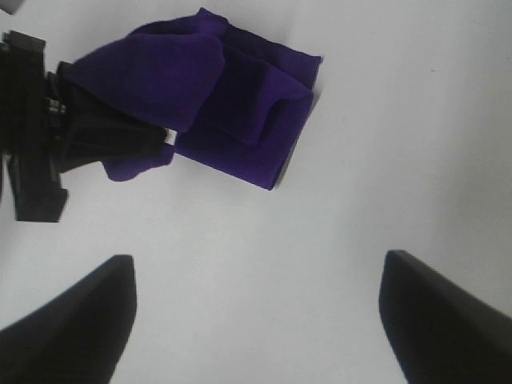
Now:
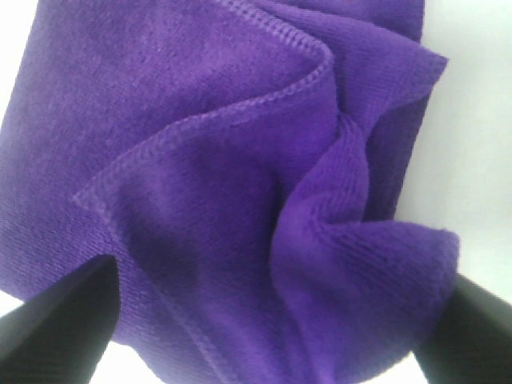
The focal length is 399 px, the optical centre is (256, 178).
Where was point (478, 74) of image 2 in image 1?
[326, 97]
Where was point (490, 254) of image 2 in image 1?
[323, 161]
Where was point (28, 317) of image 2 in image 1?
on the gripper
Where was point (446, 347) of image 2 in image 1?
on the gripper
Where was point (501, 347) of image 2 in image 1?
on the gripper
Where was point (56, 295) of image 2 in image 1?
on the gripper
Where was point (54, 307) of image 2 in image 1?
on the gripper
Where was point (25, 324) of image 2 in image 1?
on the gripper
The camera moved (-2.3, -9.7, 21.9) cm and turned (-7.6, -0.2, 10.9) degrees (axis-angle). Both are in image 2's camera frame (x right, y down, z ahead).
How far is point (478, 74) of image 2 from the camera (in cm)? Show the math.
In image 1: (326, 97)
Lens distortion: small
With the camera's turn undone = (326, 97) rotated by (7.6, 0.2, -10.9) degrees = (308, 28)
Parallax in x = 308 - 478 = -170 px
Pixels from centre = 308 - 256 = 52 px
Depth = (focal length * move right - pixels from centre * move ahead) / parallax = (399 * (-2.3) - 52 * 21.9) / (-170) = (-917.7 - 1138.8) / (-170) = -2056.5 / (-170) = 12.1 cm
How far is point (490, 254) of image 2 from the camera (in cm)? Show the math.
In image 1: (323, 161)
Lens distortion: small
With the camera's turn undone = (323, 161) rotated by (7.6, 0.2, -10.9) degrees = (316, 95)
Parallax in x = 316 - 490 = -174 px
Pixels from centre = 316 - 256 = 60 px
Depth = (focal length * move right - pixels from centre * move ahead) / parallax = (399 * (-2.3) - 60 * 21.9) / (-174) = (-917.7 - 1314) / (-174) = -2231.7 / (-174) = 12.8 cm
